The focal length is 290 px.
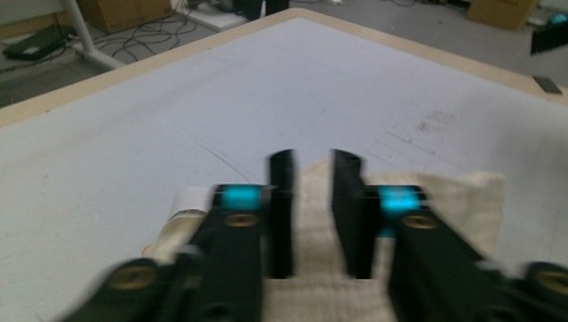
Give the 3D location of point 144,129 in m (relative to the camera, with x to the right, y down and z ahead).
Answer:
(-0.131, -0.029, 0.270)

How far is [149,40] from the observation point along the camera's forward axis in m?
1.910

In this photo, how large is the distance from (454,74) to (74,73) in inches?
72.65

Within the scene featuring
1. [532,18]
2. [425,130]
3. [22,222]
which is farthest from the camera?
[532,18]

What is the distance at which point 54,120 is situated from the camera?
0.273 meters

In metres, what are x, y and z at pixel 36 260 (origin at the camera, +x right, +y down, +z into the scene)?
(-0.151, 0.061, 0.176)

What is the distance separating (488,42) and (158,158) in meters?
2.720

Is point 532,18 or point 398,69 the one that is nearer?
point 398,69

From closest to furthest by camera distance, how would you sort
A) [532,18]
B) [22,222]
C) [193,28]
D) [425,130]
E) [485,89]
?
[22,222], [425,130], [485,89], [193,28], [532,18]

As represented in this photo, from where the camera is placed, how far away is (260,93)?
32.3cm

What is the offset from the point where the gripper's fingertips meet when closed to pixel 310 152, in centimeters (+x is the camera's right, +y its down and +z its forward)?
(1.3, -1.5, 14.4)

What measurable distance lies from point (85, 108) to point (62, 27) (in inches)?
81.31

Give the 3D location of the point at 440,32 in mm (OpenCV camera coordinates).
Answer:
(1235, -1015, 2289)

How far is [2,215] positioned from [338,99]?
30.0 centimetres

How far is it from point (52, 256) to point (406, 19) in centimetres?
288.0

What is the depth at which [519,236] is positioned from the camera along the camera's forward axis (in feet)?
0.673

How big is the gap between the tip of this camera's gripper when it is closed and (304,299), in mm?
84

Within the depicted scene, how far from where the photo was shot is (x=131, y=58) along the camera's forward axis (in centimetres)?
172.7

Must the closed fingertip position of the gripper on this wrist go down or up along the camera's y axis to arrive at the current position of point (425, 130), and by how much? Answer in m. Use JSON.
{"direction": "up", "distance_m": 0.037}

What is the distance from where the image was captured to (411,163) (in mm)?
255

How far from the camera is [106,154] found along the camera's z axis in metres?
0.244

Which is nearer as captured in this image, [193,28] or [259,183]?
[259,183]

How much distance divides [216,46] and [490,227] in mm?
376

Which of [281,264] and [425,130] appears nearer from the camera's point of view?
[281,264]

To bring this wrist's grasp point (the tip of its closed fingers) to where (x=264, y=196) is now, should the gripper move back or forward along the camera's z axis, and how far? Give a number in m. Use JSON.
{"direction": "back", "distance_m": 0.031}

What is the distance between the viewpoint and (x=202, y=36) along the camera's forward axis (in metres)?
1.991

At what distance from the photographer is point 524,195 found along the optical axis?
23.3cm
